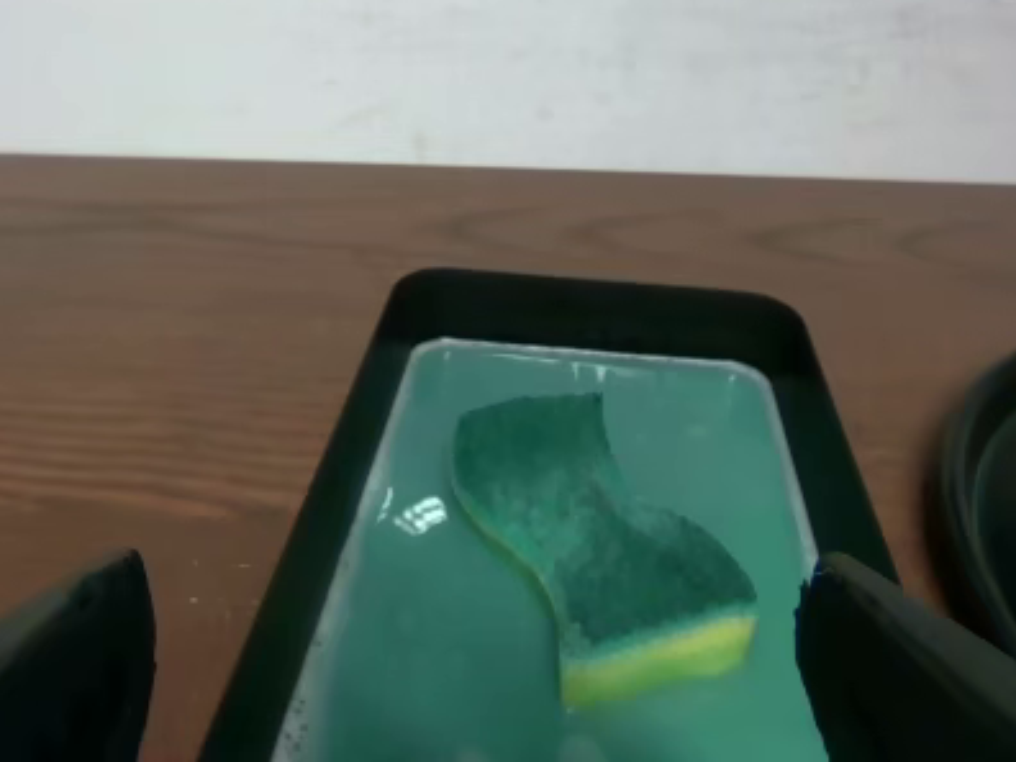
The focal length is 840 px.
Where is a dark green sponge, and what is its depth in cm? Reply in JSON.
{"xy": [652, 593], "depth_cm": 25.4}
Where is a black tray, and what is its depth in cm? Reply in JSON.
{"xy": [452, 304], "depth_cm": 40.5}
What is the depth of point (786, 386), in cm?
38.0
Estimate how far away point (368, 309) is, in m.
0.45
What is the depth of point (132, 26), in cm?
57.3
